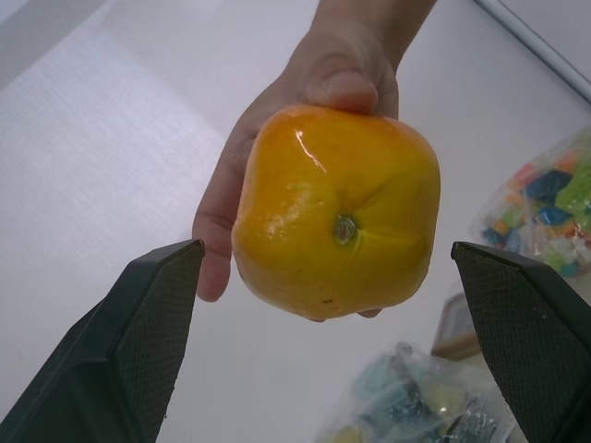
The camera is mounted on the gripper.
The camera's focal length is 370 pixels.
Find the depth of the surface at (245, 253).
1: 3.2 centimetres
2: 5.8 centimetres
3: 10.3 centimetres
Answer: 3: 10.3 centimetres
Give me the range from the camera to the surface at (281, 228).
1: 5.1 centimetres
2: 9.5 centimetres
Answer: 2: 9.5 centimetres
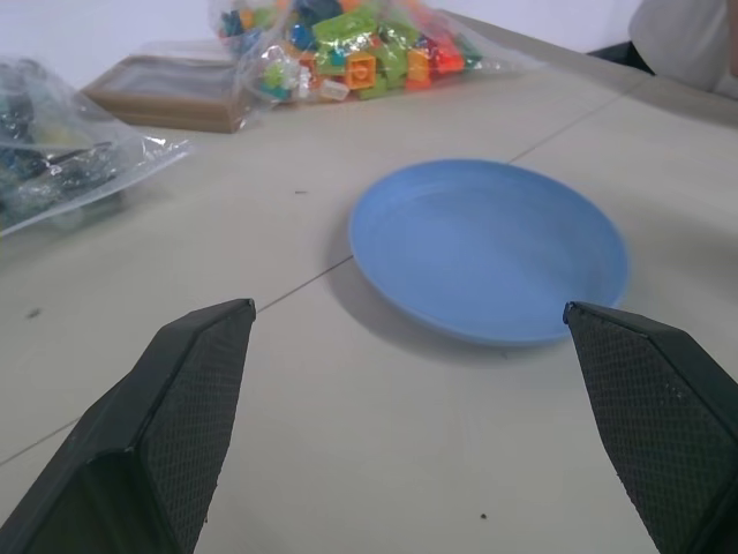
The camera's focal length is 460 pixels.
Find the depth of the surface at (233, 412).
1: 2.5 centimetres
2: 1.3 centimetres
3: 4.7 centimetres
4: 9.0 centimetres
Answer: 4: 9.0 centimetres
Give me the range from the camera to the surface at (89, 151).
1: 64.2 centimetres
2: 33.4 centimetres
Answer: 2: 33.4 centimetres
